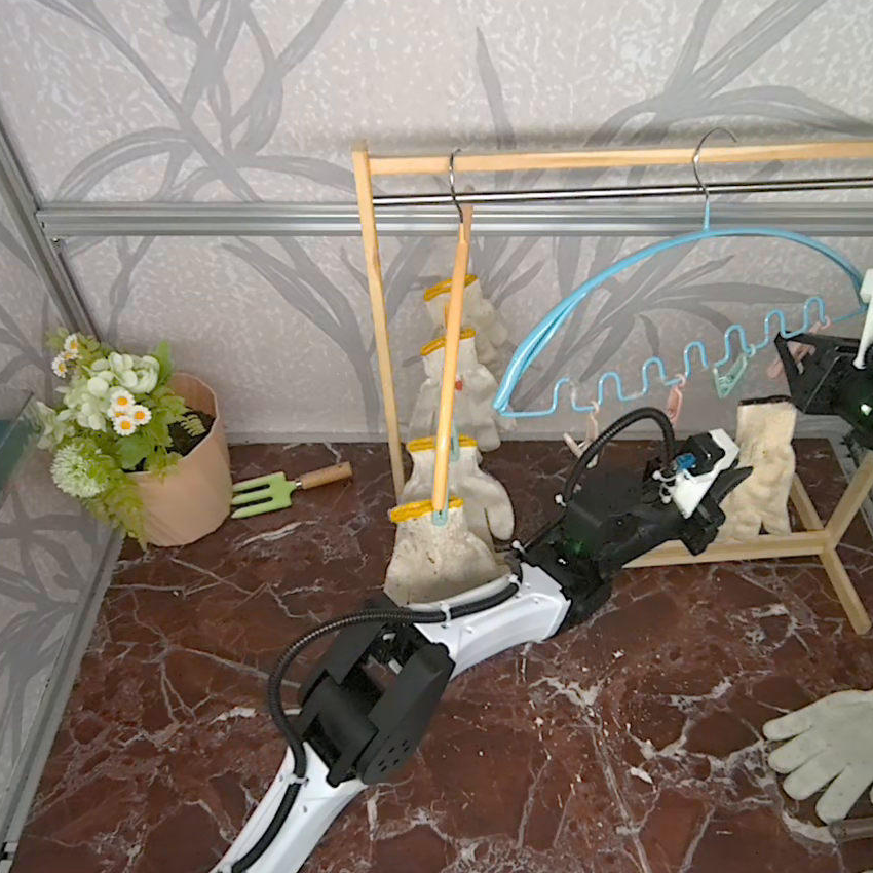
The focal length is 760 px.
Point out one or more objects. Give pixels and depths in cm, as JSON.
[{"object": "white glove", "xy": [480, 317], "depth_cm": 95.8}, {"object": "potted white flower plant", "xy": [144, 440], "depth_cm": 88.7}, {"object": "green garden fork", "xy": [273, 492], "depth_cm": 116.2}, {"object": "white glove", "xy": [836, 745], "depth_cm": 90.7}]
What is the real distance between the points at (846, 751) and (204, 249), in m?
1.029
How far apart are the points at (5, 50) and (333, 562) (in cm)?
70.4
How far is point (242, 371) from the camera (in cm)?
116.6
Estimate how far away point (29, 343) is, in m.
0.981
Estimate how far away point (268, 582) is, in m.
1.050
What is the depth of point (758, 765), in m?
0.890
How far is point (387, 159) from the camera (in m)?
0.612
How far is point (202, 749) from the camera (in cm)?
90.7
